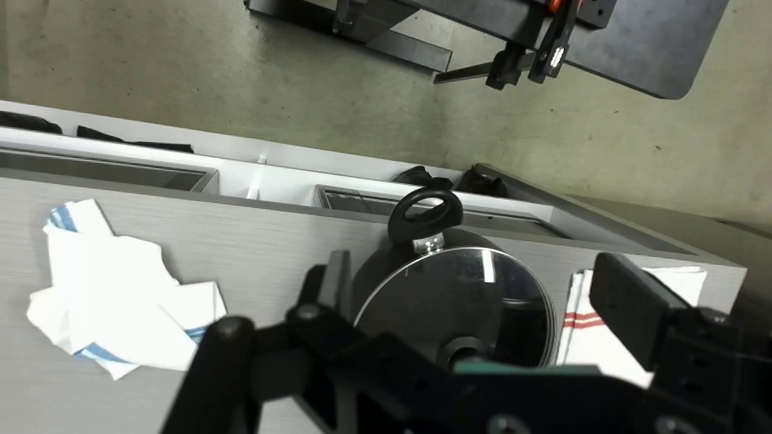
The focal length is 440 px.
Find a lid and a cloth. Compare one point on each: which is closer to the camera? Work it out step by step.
Lid: at (465, 291), depth ≈ 53.8 cm
Cloth: at (116, 312), depth ≈ 47.4 cm
Depths: 47.4 < 53.8
Answer: cloth
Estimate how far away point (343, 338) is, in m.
0.10
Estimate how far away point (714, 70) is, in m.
1.83
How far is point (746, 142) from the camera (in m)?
1.96
